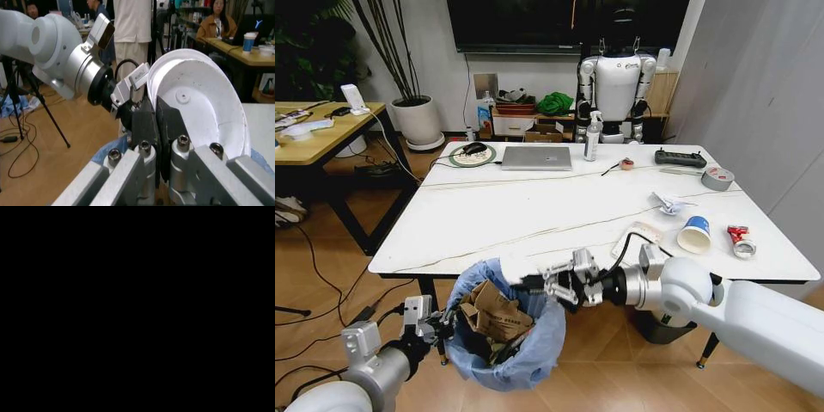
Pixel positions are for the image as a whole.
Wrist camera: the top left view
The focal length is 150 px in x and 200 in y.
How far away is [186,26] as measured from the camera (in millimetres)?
3365

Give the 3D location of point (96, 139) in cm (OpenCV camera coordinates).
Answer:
(-47.4, 31.5, 173.0)

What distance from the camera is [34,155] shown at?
1533 millimetres

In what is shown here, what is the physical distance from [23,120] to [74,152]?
36.44 inches

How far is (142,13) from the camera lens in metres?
1.059

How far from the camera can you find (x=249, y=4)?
9.753 feet

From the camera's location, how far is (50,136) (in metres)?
1.773

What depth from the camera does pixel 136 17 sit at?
106.1 centimetres

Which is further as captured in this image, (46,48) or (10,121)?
(10,121)

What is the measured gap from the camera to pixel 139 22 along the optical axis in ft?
3.503

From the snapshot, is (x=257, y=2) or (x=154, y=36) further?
(x=257, y=2)

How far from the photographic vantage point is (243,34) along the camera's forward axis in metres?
1.504

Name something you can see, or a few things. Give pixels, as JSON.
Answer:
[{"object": "white lid", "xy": [207, 105]}]

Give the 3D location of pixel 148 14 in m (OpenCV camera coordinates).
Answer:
(0.080, -0.476, 1.085)

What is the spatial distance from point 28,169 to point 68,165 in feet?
1.228

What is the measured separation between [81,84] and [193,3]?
11.411 ft

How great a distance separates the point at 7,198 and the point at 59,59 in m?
1.452

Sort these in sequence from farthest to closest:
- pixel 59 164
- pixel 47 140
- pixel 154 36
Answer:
pixel 47 140
pixel 59 164
pixel 154 36
